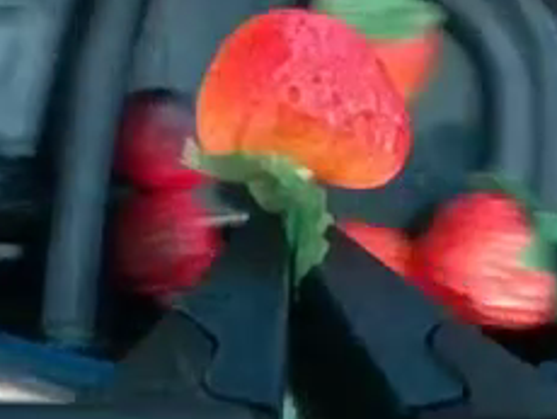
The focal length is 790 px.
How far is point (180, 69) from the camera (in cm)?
19.8
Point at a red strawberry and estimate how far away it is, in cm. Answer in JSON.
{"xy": [156, 122], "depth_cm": 17.1}
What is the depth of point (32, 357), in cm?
12.9
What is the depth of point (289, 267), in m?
0.09
